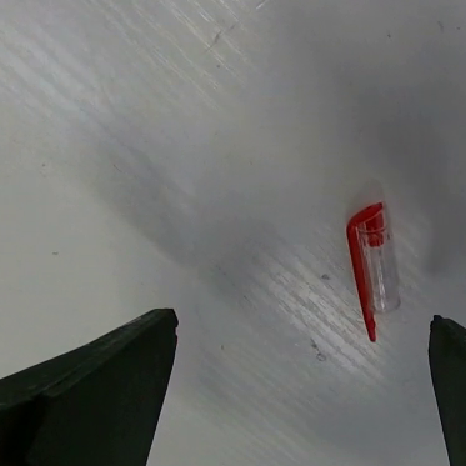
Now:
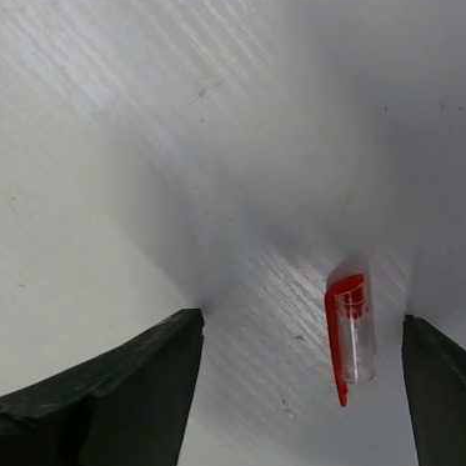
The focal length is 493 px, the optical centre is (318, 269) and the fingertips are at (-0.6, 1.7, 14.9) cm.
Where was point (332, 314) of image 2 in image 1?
[355, 246]
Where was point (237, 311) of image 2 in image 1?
[256, 260]
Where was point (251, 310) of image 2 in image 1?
[272, 256]
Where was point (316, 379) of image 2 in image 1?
[344, 318]
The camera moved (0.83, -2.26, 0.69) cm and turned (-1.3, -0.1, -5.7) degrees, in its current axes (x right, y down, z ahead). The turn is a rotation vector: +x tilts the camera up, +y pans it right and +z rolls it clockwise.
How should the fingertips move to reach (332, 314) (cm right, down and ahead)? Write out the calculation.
In image 1: (355, 246)
Lens distortion: small
Corrected for the turn = (355, 246) rotated by (1.3, 0.1, 5.7) degrees = (359, 239)
Disparity in y = 239 - 314 = -75 px
Pixels from centre = 239 - 269 = -30 px
Depth = (focal length * move down - pixels from centre * move ahead) / disparity = (493 * (-2.26) - (-30) * 0.69) / (-75) = (-1114.18 - (-20.7)) / (-75) = -1093.48 / (-75) = 14.6 cm
Right of the camera = (x - centre x) * depth / focal length = (332 - 318) * 14.6 / 493 = 0.4 cm
Down from the camera = (y - centre y) * depth / focal length = (314 - 269) * 14.6 / 493 = 1.3 cm
From the fingertips = (right, down, depth) - fingertips = (0.4, 1.3, 14.6) - (-0.6, 1.7, 14.9) = (1.0, -0.4, -0.3) cm
Between the fingers? yes
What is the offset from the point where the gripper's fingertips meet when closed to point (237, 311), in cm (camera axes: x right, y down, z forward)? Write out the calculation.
In image 1: (256, 260)
Lens distortion: small
Corrected for the turn = (256, 260) rotated by (1.3, 0.1, 5.7) degrees = (259, 243)
Disparity in y = 243 - 311 = -68 px
Pixels from centre = 243 - 269 = -26 px
Depth = (focal length * move down - pixels from centre * move ahead) / disparity = (493 * (-2.26) - (-26) * 0.69) / (-68) = (-1114.18 - (-17.94)) / (-68) = -1096.24 / (-68) = 16.1 cm
Right of the camera = (x - centre x) * depth / focal length = (237 - 318) * 16.1 / 493 = -2.6 cm
Down from the camera = (y - centre y) * depth / focal length = (311 - 269) * 16.1 / 493 = 1.4 cm
From the fingertips = (right, down, depth) - fingertips = (-2.6, 1.4, 16.1) - (-0.6, 1.7, 14.9) = (-2.0, -0.3, 1.2) cm
Between the fingers? maybe
